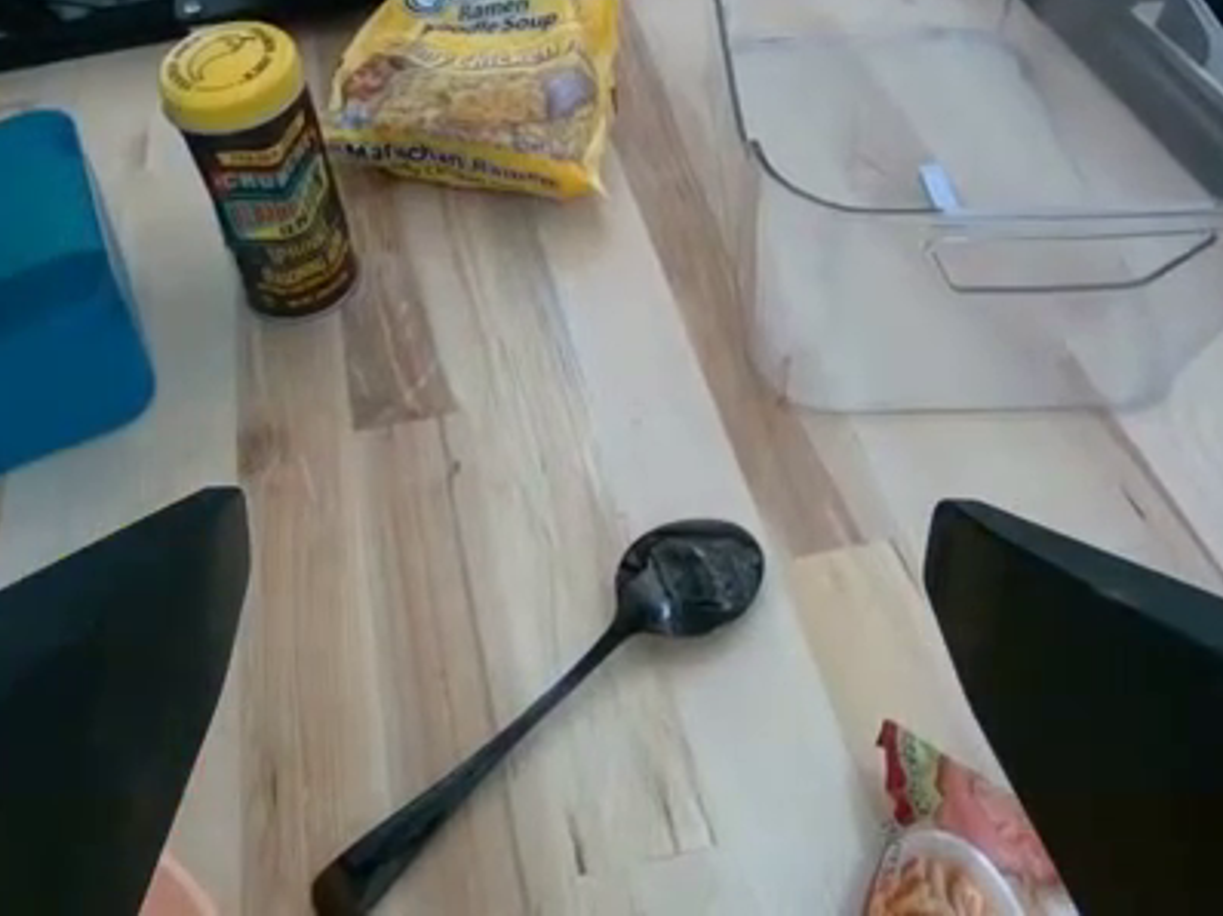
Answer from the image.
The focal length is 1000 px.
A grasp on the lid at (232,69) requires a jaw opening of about 48 mm.
